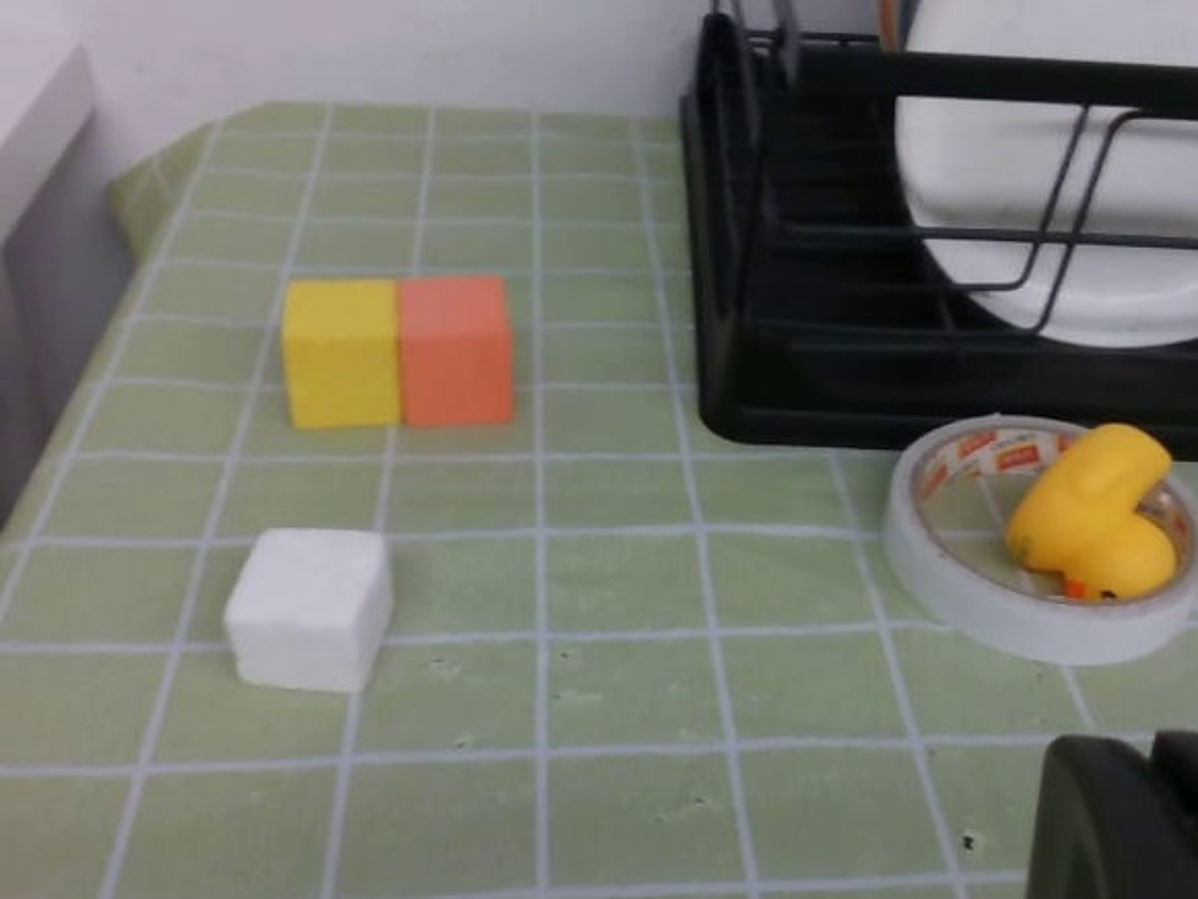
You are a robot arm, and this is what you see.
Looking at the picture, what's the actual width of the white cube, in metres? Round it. My estimate is 0.04 metres.
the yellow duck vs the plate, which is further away My answer is the plate.
